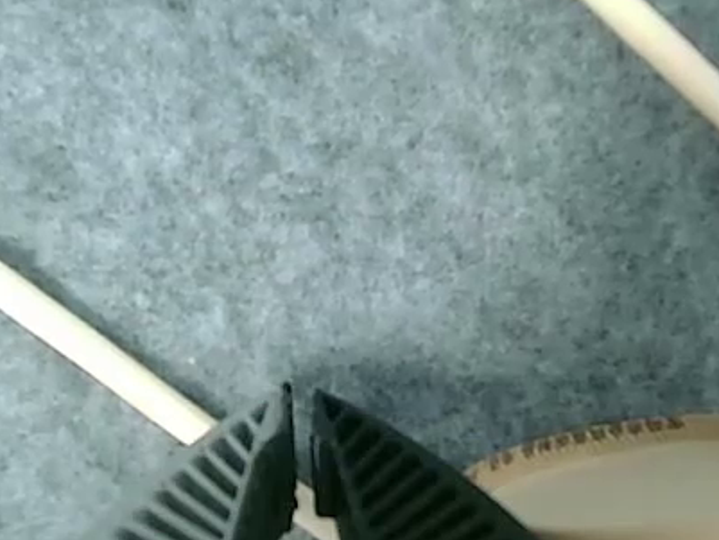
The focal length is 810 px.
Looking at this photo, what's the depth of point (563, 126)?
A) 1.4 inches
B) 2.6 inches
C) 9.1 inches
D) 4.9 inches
D) 4.9 inches
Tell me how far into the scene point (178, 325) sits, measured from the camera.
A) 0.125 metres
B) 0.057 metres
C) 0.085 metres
A) 0.125 metres
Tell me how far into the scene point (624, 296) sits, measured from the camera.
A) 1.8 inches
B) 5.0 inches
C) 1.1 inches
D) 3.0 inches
B) 5.0 inches
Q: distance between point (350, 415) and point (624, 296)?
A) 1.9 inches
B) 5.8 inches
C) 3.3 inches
A) 1.9 inches
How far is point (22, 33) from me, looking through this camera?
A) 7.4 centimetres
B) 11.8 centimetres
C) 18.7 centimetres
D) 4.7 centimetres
B) 11.8 centimetres
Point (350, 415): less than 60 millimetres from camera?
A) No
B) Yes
A) No
